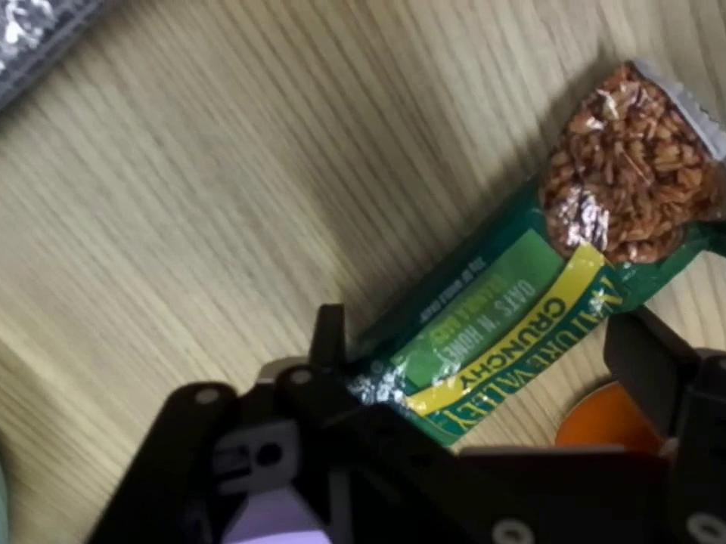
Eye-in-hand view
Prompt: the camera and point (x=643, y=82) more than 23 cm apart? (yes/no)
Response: No.

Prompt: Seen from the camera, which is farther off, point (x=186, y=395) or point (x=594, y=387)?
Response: That would be point (x=594, y=387).

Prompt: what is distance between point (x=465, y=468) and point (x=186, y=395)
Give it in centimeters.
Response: They're about 5.9 cm apart.

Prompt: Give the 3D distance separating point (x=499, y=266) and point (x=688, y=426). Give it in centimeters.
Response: ~5.9 cm

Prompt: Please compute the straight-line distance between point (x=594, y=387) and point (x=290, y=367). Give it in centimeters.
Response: About 11.6 cm apart.

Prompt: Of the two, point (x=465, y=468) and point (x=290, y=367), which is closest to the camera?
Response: Point (x=465, y=468), by the look of it.

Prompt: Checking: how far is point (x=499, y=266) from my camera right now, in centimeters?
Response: Maybe 13.9 cm.

